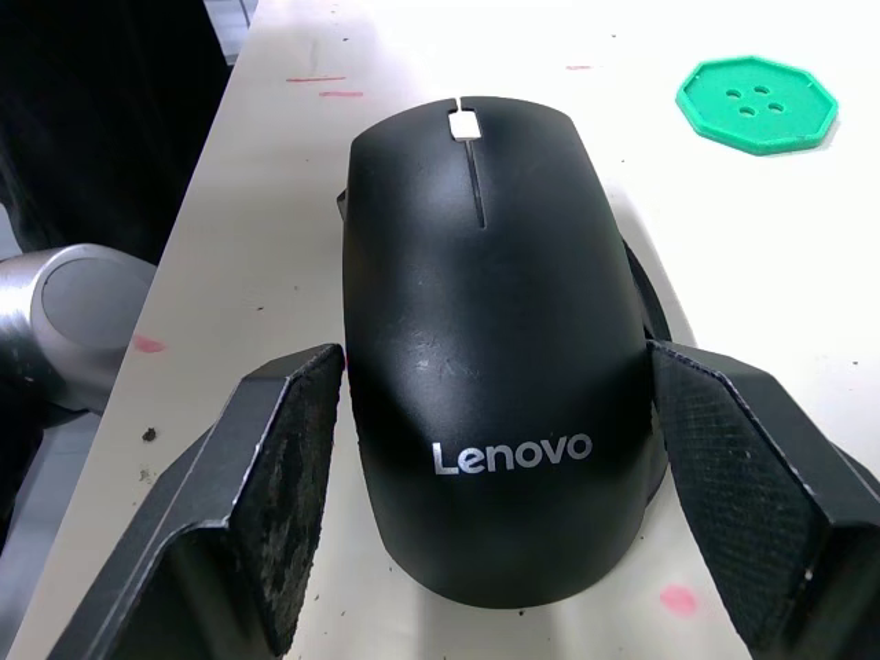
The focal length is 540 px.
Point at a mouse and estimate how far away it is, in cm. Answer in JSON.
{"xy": [512, 443], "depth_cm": 9.0}
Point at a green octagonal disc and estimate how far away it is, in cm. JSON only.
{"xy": [759, 106], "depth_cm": 17.0}
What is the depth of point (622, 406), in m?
0.097
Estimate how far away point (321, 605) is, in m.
0.096
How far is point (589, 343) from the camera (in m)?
0.099
